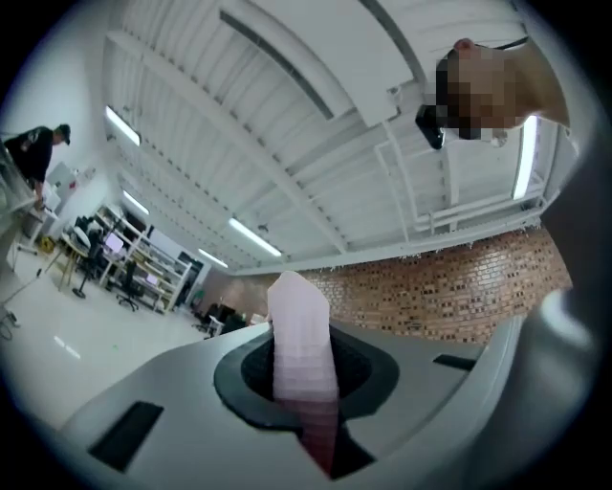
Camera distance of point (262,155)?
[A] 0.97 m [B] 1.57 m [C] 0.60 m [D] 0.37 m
B
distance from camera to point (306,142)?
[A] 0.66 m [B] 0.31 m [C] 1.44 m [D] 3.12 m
C
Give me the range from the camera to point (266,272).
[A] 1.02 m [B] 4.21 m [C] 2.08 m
B
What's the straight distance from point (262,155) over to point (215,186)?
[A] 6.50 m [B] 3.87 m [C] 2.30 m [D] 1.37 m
D
